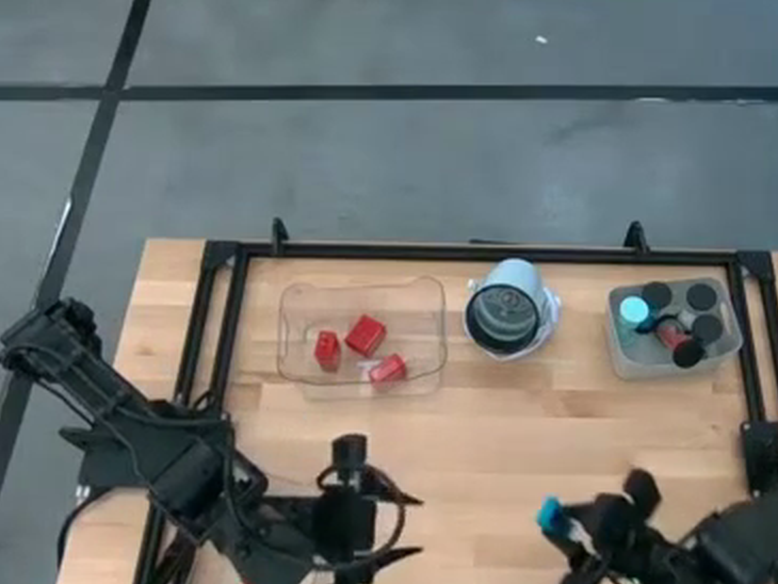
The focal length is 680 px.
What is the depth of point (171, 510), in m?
0.593
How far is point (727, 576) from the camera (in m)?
0.639
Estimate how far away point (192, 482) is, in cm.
59.0
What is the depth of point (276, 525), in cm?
55.6
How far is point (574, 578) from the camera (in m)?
0.729
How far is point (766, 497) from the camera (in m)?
0.644
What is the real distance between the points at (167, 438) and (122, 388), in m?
0.068
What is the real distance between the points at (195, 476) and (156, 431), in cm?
5.8
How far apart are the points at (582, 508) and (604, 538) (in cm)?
11.6
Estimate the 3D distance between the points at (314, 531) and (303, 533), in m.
0.010
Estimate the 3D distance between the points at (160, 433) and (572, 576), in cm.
43.9
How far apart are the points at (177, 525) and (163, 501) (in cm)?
2.4
